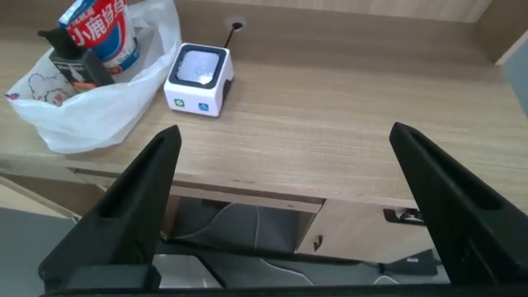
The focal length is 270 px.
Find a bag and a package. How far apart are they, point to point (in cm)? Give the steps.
Bag: at (81, 126), depth ~ 40.2 cm
Package: at (94, 20), depth ~ 46.4 cm
Difference in the image plane ~ 19.0 cm
Depth difference = 46.4 - 40.2 = 6.2 cm
Total distance = sqrt(difference in the image plane**2 + depth difference**2) = sqrt(19.0**2 + 6.2**2) = 20.0 cm
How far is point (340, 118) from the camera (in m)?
0.501
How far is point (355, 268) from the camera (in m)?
1.065
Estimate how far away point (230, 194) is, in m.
0.518
